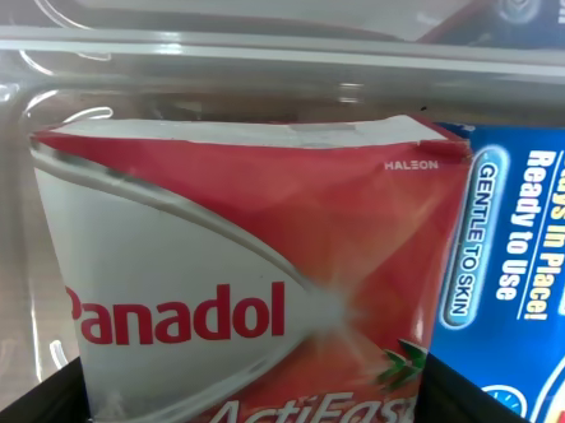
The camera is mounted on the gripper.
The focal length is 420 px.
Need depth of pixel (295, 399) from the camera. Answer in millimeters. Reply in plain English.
The depth of pixel (295, 399) is 65 millimeters.
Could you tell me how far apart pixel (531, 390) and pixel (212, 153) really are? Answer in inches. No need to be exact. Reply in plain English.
The distance separating pixel (531, 390) and pixel (212, 153) is roughly 4 inches.
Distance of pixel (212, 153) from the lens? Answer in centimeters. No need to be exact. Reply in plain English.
The range from the camera to pixel (212, 153) is 6 centimeters.
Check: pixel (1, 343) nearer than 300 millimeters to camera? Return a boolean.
true
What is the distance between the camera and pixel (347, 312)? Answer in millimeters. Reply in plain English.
In camera coordinates, pixel (347, 312) has a depth of 64 millimeters.
